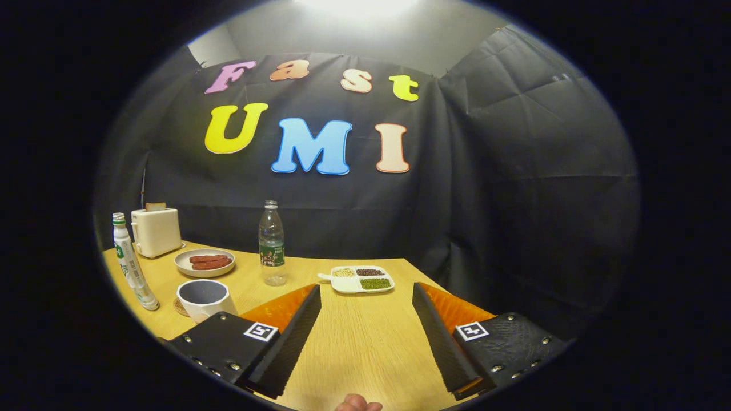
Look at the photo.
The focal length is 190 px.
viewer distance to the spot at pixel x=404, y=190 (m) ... 0.837
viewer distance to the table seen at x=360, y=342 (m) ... 0.223
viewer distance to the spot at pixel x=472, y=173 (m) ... 0.750
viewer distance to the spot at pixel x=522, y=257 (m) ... 0.513
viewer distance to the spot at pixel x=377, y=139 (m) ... 0.787
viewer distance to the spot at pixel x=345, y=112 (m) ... 0.736
